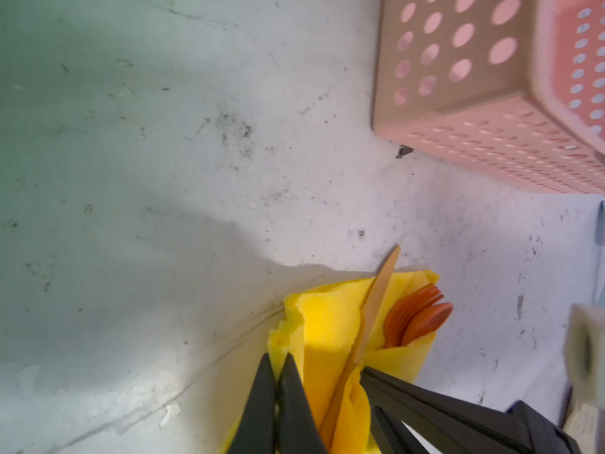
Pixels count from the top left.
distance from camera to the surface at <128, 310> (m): 0.101
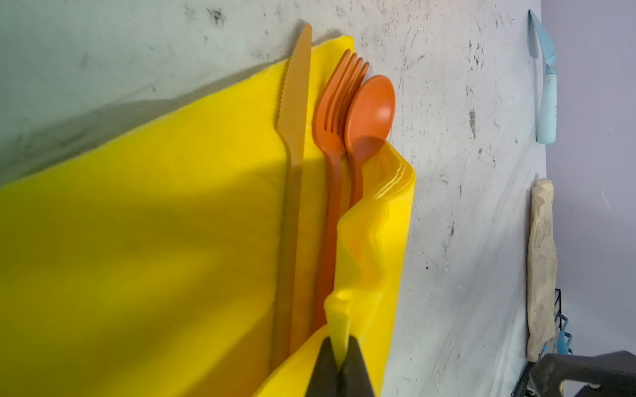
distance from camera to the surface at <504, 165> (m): 0.353
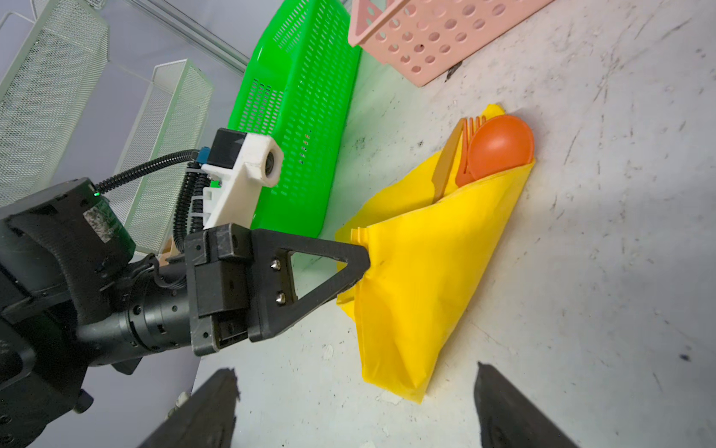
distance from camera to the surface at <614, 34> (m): 0.170
